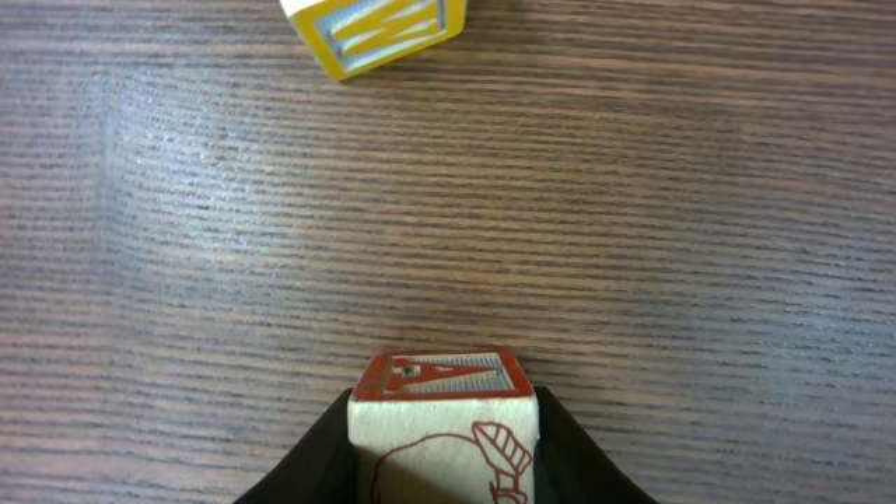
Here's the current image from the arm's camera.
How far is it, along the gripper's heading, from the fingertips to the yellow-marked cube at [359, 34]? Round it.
approximately 2 cm
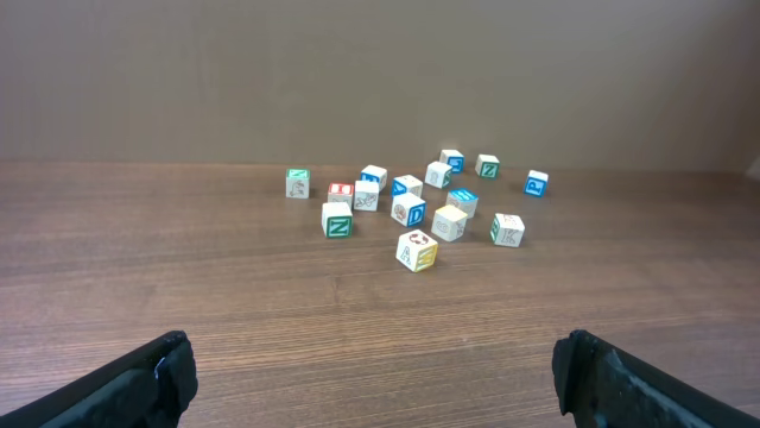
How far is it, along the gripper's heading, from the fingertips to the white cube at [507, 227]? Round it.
approximately 33 cm
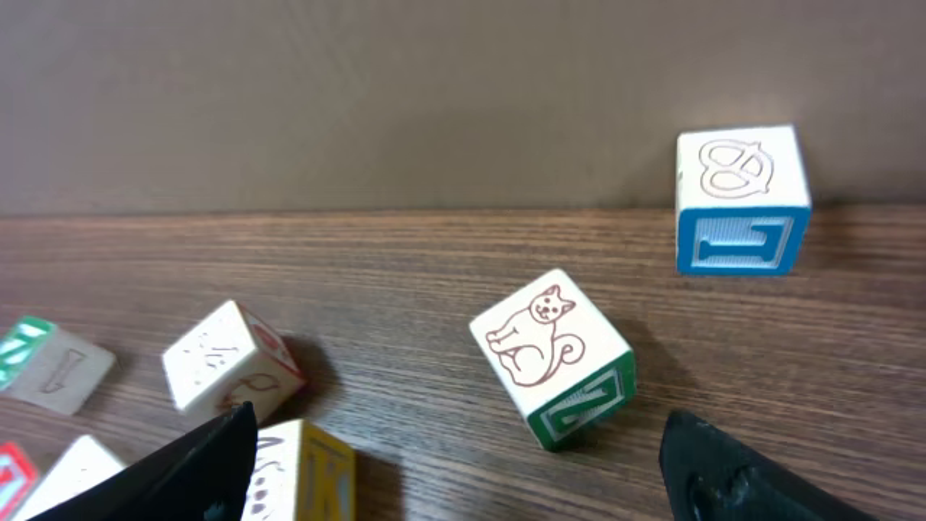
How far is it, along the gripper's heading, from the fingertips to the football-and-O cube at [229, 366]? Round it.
approximately 5 cm
